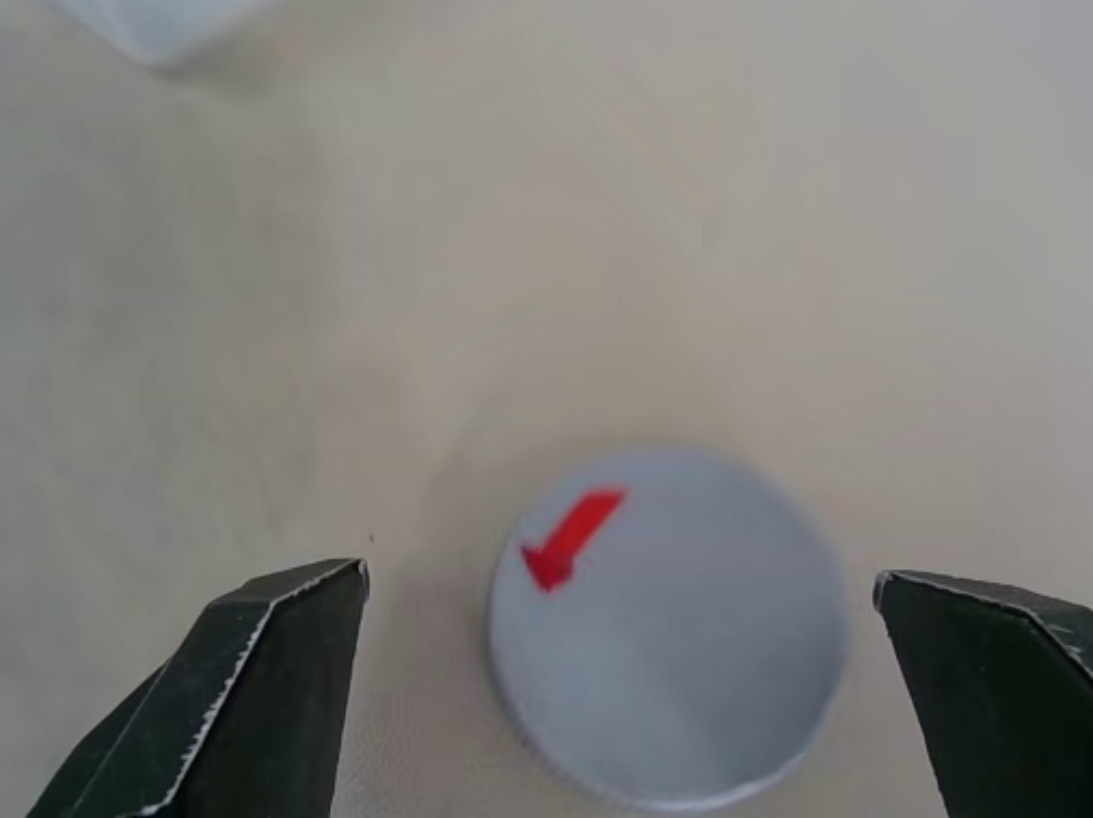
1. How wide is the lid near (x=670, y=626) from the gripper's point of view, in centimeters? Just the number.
5
